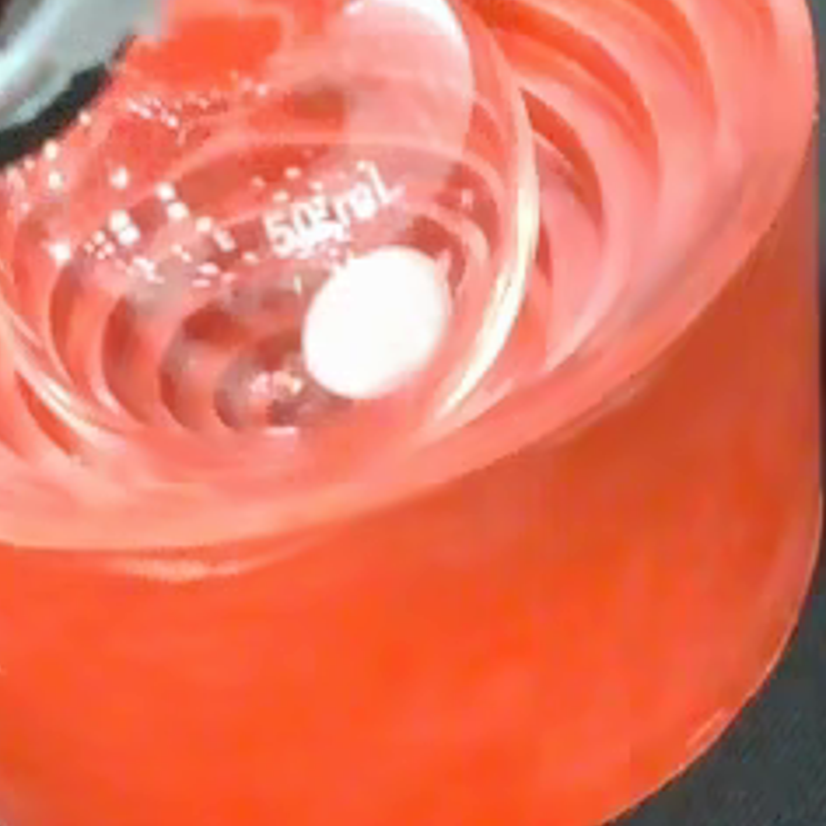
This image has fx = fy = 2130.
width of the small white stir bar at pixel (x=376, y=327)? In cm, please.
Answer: 1.3 cm
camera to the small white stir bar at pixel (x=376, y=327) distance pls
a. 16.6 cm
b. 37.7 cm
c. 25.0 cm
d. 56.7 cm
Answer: a
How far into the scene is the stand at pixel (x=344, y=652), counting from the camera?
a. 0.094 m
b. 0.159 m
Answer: b
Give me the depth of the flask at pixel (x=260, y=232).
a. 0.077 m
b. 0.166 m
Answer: b
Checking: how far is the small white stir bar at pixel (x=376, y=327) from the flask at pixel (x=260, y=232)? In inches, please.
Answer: 0.5 in
